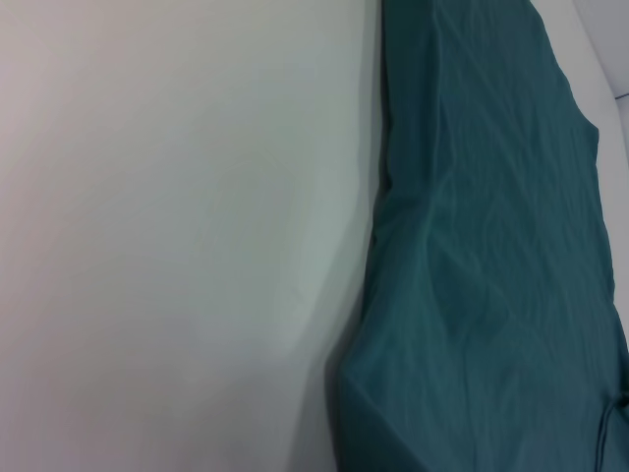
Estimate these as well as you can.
- Could you estimate how far point <479, 332> is from the camera in centimetres? Just the number.
= 31.7
- how much deeper in the frame is point <558, 29> than point <398, 211>
Measure in centimetres. Just the number.
= 52.4
- Depth check: which is nearer the camera, point <254, 278> or point <340, 259>?
= point <254, 278>
- From the camera's point of view, how much farther is point <370, 166> than point <171, 368> in centimetres? Just the number.
= 12.4
- Please compute the straight-line distance between point <558, 29> and point <479, 332>. Measure in centimetres. Just the number.
= 63.2
